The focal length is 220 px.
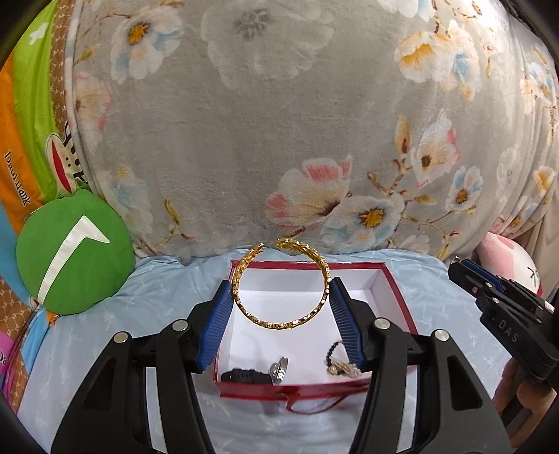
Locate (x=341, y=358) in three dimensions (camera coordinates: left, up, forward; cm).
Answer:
(-11.4, -24.3, 33.1)

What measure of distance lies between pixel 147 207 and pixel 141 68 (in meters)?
0.314

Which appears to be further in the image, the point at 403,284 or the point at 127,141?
the point at 403,284

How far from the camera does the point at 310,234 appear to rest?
526mm

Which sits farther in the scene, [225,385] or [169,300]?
[169,300]

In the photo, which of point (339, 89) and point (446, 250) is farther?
point (446, 250)

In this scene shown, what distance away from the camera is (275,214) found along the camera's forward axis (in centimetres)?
47.6

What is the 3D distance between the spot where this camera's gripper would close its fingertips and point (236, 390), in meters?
0.231

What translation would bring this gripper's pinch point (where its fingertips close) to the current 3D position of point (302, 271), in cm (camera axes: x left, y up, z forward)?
(-4.8, -5.6, 30.1)

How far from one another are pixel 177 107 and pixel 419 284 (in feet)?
2.278

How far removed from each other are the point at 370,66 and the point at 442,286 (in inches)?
23.57

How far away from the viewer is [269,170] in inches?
15.86

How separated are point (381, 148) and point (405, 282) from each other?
1.134 feet

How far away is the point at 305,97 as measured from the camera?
314mm

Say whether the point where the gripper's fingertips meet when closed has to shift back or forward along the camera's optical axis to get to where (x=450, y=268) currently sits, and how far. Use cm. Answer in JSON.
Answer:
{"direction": "forward", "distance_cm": 2.0}

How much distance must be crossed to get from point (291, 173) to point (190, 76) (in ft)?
0.876

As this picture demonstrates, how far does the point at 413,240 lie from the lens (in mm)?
559

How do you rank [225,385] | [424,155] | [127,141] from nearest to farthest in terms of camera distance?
[225,385] < [127,141] < [424,155]

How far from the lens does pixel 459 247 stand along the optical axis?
0.519 metres

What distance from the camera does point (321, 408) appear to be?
25.0 centimetres

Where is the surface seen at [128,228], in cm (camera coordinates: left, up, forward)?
(41.2, -0.4, 48.4)

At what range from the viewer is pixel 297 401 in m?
0.263

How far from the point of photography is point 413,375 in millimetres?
284

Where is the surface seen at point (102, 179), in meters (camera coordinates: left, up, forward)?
(0.437, 0.116, 0.389)

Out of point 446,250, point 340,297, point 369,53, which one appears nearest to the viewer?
point 340,297

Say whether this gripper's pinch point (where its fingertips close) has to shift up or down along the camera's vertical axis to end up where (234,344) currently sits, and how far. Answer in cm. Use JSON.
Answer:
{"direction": "down", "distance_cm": 18.3}

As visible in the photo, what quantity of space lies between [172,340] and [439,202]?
637 mm
